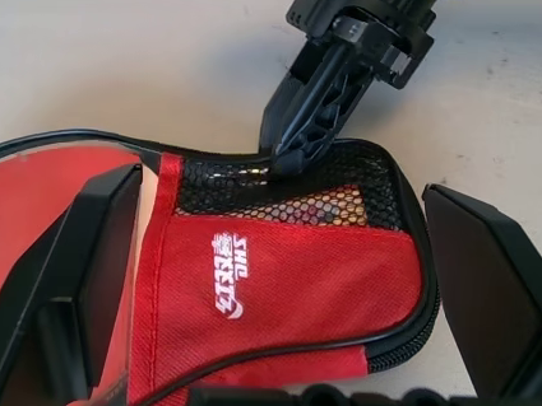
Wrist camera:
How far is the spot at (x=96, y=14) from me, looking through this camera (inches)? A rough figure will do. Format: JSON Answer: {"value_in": 15}
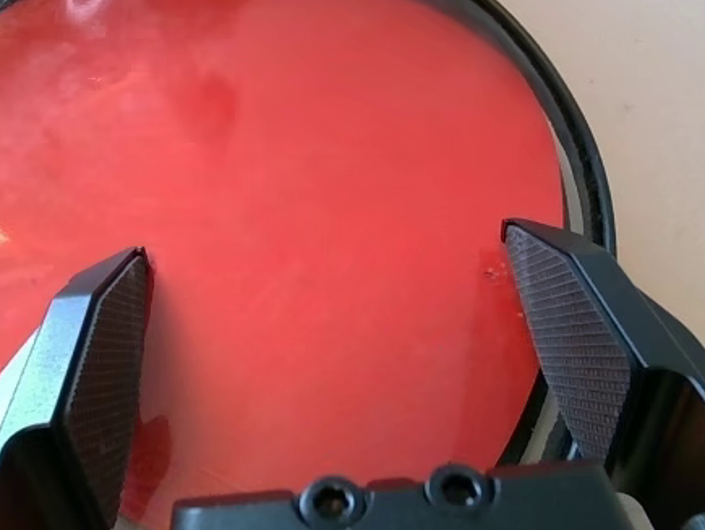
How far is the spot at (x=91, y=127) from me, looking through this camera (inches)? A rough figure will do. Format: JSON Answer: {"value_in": 5}
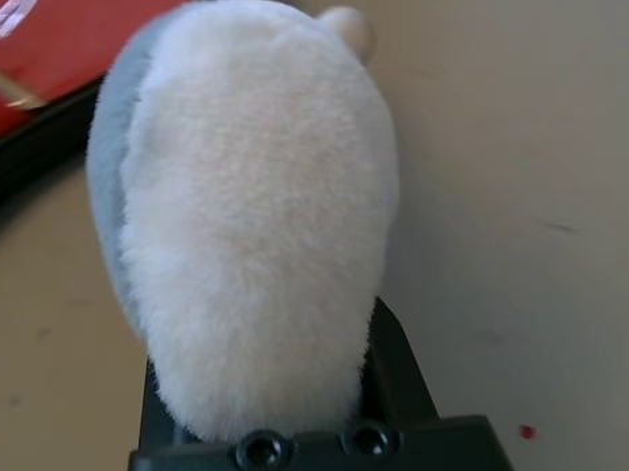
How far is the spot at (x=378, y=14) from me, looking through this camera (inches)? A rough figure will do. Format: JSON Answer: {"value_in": 8}
